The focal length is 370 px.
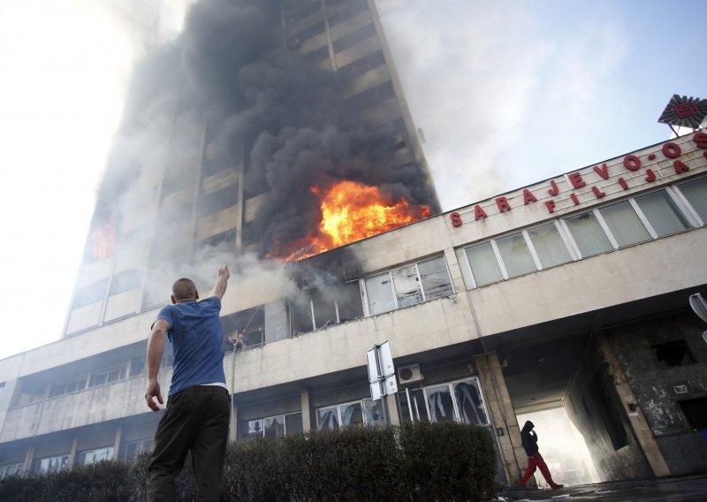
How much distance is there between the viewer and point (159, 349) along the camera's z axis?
285 cm

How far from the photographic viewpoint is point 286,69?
29891 millimetres

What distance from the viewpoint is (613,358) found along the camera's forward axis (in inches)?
455

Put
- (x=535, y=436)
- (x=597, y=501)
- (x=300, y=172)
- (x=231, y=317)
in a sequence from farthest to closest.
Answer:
(x=300, y=172) > (x=231, y=317) > (x=535, y=436) > (x=597, y=501)

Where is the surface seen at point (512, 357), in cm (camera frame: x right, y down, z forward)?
(598, 401, 1391)

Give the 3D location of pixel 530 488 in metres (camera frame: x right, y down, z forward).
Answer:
(4.96, 6.65, 10.34)

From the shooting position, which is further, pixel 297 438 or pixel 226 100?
pixel 226 100

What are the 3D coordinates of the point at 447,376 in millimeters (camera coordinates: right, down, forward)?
(3366, 4504, 13203)

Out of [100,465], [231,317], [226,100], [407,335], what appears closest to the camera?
[100,465]

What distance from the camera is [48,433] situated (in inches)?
732

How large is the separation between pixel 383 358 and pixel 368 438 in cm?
209

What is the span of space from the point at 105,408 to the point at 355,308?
12.9 m

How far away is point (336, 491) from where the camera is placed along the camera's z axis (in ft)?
16.6

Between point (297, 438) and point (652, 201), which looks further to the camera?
point (652, 201)

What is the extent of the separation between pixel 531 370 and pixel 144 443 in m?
18.0

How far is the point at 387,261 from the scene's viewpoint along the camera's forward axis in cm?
1459

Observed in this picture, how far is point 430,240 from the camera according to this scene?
14258 millimetres

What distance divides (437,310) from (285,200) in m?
15.1

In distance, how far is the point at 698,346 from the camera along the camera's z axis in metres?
11.0

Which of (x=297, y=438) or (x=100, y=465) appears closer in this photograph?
(x=297, y=438)

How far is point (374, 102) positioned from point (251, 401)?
23.0 m

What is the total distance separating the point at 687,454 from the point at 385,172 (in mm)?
19597

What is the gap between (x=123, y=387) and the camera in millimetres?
17156
